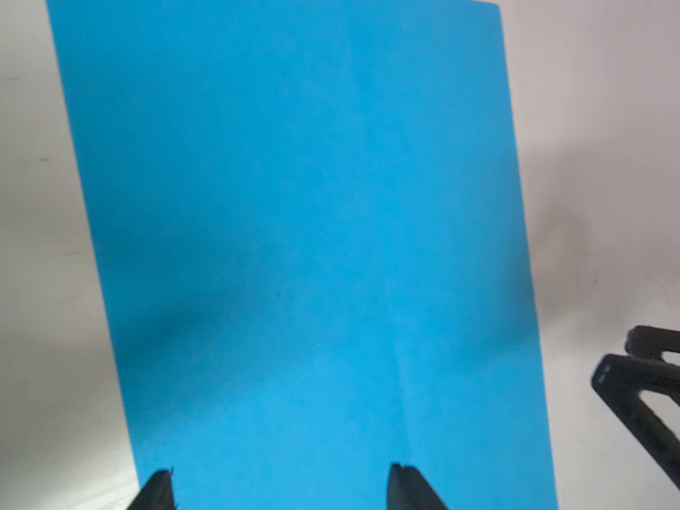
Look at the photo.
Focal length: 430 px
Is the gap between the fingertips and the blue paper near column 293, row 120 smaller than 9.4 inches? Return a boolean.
true
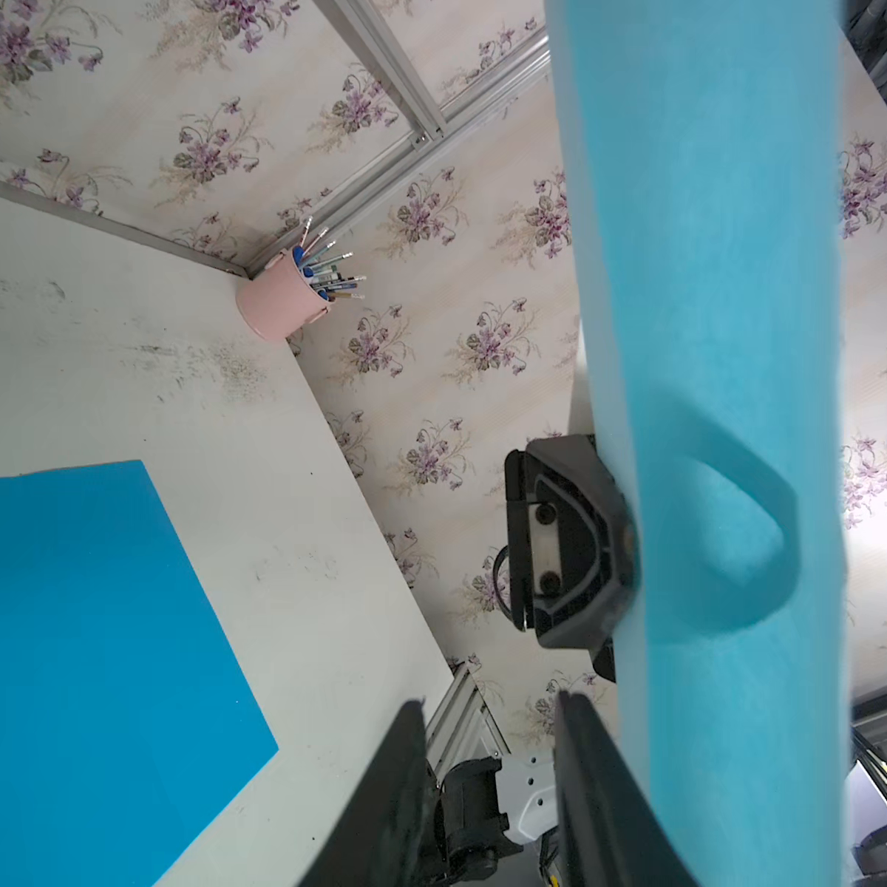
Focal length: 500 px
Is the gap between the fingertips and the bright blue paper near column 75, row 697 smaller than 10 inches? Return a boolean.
false
